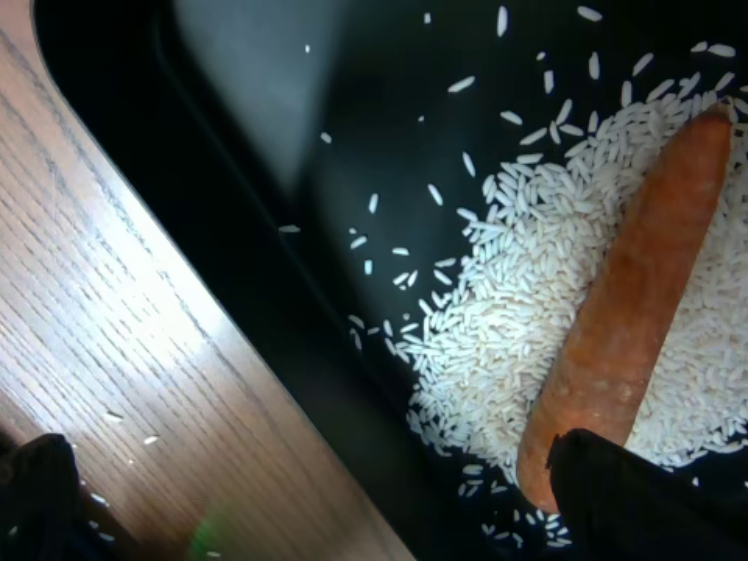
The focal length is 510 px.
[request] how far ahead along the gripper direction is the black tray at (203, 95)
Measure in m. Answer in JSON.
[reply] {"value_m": 0.08}
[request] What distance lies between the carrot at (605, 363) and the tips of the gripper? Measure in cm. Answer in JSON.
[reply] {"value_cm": 10}
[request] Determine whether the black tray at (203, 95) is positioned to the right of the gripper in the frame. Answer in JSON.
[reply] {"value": false}
